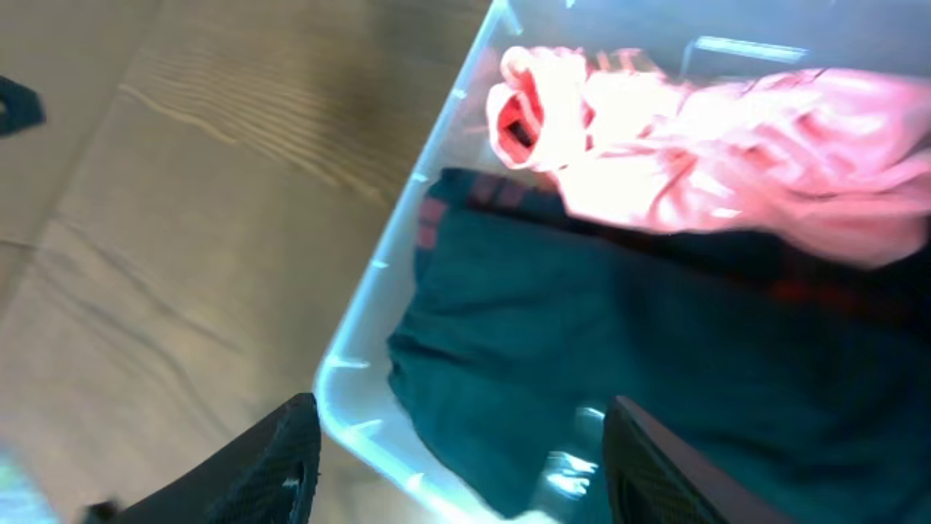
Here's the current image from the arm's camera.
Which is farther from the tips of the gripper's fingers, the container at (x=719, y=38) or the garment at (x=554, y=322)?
the container
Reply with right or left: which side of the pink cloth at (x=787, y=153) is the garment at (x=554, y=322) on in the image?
left
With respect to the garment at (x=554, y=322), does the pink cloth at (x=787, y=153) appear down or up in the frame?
up
